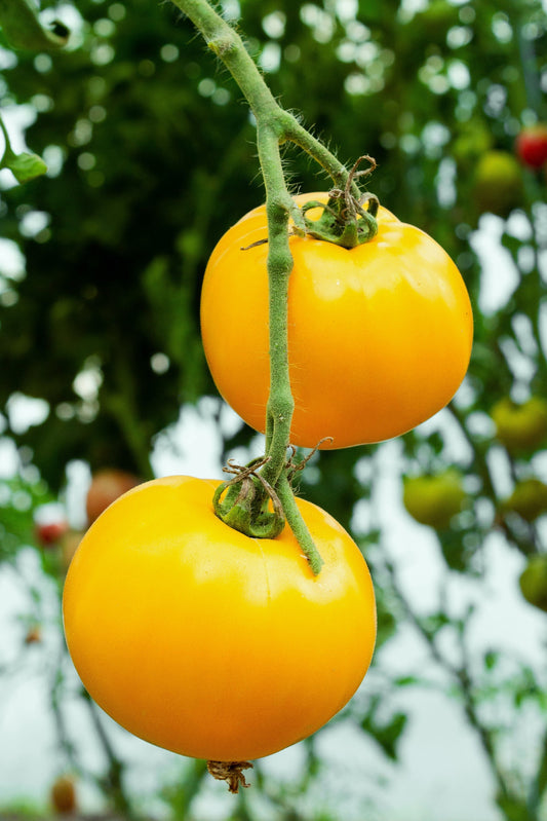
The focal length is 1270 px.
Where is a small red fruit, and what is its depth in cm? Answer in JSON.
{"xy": [107, 490], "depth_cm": 96.4}
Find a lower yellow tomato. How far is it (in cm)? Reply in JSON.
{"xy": [217, 625], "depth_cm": 36.6}
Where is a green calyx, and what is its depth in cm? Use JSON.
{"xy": [346, 213], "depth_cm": 40.5}
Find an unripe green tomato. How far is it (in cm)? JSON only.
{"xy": [498, 183], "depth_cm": 114.4}
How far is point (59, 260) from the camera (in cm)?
93.9
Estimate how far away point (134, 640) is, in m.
0.370
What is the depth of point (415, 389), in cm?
40.8
